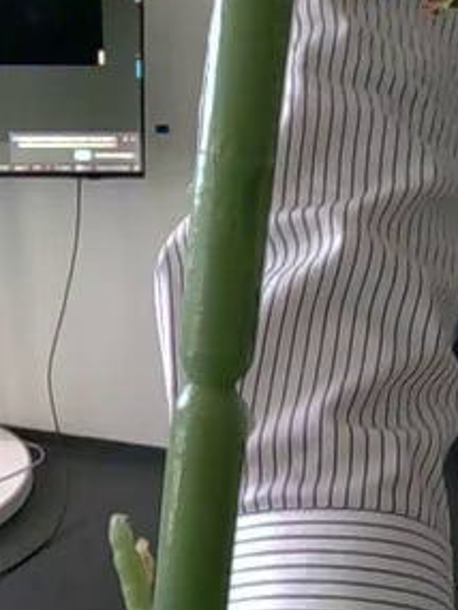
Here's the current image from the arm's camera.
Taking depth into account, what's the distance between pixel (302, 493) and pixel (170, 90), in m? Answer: ~1.71 metres
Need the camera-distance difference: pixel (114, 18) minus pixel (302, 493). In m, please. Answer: ~1.48 metres
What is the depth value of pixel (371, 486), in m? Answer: ~0.20 metres
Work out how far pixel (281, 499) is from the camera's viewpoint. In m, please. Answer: ~0.21 metres
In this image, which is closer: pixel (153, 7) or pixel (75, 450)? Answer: pixel (153, 7)
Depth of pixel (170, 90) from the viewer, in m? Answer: ~1.84 metres
